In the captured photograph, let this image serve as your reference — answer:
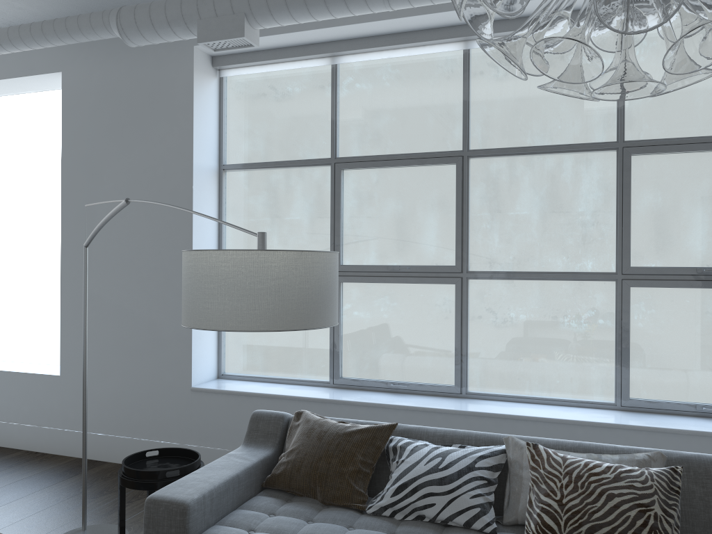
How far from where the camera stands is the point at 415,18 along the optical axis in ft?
12.2

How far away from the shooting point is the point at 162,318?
14.1 ft

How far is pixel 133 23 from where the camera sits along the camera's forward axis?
354 centimetres

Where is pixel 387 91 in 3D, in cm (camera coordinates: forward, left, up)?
(1917, -98, 546)

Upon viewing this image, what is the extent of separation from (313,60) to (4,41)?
6.48 ft

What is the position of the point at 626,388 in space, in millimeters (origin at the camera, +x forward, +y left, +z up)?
(3592, -1578, -707)

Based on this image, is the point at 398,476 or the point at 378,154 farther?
the point at 378,154

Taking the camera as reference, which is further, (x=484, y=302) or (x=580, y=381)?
(x=580, y=381)

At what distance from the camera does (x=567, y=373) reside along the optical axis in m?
20.0

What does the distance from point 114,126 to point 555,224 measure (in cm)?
1782

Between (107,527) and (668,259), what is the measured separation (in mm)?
21021

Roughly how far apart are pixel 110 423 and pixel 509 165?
1687 cm

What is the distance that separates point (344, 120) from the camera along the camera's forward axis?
18.4 metres

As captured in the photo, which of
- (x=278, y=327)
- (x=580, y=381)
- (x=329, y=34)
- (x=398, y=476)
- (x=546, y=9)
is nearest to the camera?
(x=546, y=9)

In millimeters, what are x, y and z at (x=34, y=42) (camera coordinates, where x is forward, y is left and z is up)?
(3877, 2022, 1410)

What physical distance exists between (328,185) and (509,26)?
13.8 meters

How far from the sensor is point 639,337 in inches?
812

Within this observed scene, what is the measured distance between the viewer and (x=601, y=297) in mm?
20212

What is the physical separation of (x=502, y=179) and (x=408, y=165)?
54.5 feet

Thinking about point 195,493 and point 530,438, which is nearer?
point 195,493

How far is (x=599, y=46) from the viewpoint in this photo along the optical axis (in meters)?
1.11

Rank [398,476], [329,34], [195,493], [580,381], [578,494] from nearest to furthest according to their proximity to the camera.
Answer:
[578,494] < [195,493] < [398,476] < [329,34] < [580,381]

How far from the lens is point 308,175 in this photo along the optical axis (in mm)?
17260
